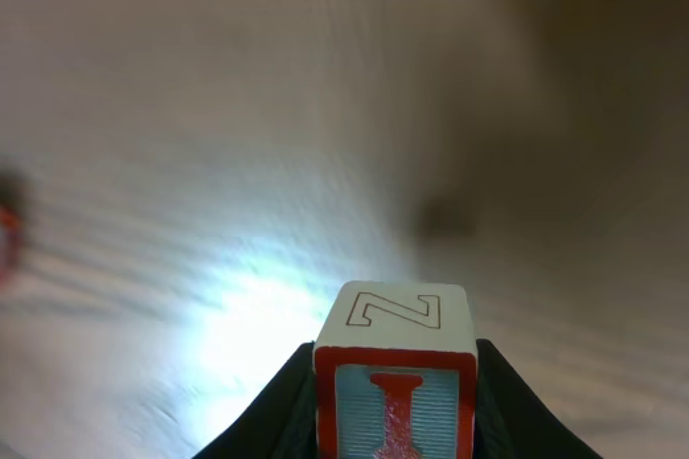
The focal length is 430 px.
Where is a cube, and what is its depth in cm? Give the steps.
Position in the image: (396, 345)
Opposite edges: (315, 370), (476, 370)
Apparent span = 476 - 315 = 161 px
Actual span ≈ 2.9 cm
Distance = focal length * actual span / apparent span = 430 * 2.9 / 161 = 7.7 cm
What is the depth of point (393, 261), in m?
0.16
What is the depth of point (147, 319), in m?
0.16
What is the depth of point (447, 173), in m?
0.15
